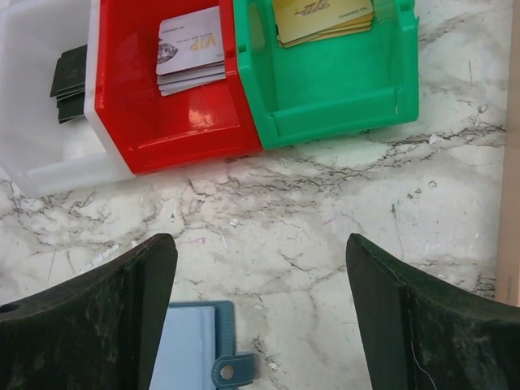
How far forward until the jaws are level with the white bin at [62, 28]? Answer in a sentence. Along the gripper's pointing direction, the white bin at [62, 28] lies ahead of the fingertips by 11.1 inches.
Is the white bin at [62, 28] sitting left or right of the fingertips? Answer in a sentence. The side of the gripper that the white bin at [62, 28] is on is the left.
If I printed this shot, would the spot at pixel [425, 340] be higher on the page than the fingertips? No.
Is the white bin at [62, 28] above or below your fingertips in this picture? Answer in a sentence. The white bin at [62, 28] appears above the fingertips in the picture.
